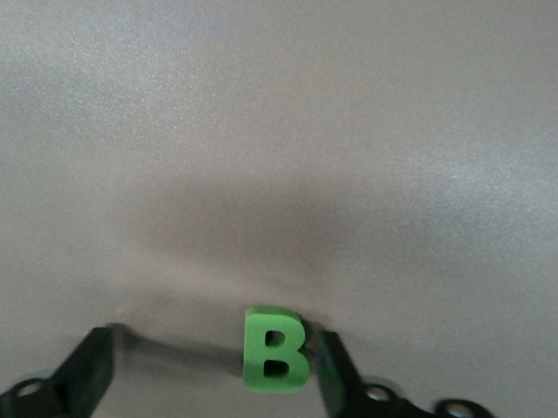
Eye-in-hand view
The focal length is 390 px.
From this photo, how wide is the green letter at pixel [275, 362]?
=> 21 mm.
